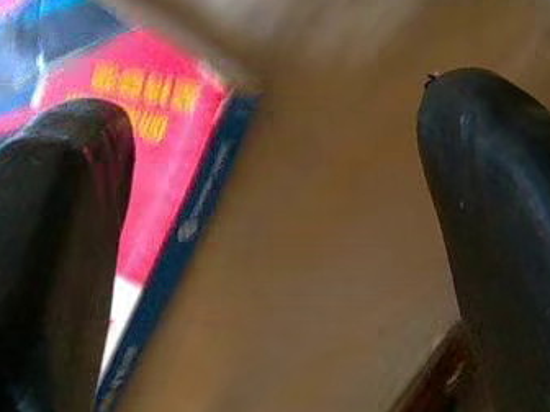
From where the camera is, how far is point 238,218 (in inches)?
6.11

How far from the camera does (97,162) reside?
7.5cm

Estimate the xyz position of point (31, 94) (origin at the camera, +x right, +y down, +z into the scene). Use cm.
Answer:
(-6.2, -2.9, 16.3)

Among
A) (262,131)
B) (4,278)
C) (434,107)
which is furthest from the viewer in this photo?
(262,131)

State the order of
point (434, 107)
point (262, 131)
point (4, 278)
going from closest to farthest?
point (4, 278) < point (434, 107) < point (262, 131)

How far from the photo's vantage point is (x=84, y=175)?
0.070 meters

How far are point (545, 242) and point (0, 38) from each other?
0.488 ft

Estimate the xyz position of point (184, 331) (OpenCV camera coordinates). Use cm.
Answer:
(-2.4, 3.2, 16.9)

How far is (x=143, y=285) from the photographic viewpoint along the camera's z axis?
162 millimetres

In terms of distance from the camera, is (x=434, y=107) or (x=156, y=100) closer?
(x=434, y=107)

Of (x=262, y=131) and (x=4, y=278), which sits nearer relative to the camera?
(x=4, y=278)

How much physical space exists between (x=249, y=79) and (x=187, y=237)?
0.041 m

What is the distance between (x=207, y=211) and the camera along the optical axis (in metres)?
0.154

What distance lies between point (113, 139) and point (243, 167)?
0.210 ft

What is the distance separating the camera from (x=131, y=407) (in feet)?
0.586

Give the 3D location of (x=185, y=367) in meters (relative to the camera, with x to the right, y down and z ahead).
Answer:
(-0.024, 0.043, 0.175)

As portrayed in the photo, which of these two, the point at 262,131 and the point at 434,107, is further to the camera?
the point at 262,131

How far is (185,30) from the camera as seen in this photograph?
14.5 centimetres

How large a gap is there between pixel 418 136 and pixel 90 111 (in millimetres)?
55

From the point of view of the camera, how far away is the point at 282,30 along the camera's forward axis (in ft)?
0.464

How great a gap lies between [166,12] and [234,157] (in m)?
0.037

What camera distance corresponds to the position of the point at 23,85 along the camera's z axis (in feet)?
0.537
